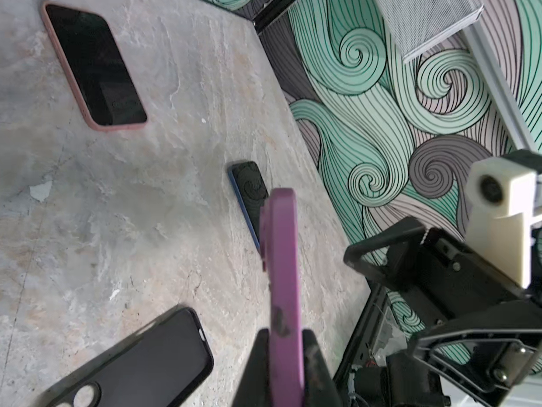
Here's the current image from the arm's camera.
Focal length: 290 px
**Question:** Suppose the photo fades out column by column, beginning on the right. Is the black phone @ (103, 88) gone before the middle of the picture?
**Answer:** no

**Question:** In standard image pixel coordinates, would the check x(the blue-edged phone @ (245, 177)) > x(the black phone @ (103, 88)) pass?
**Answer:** yes

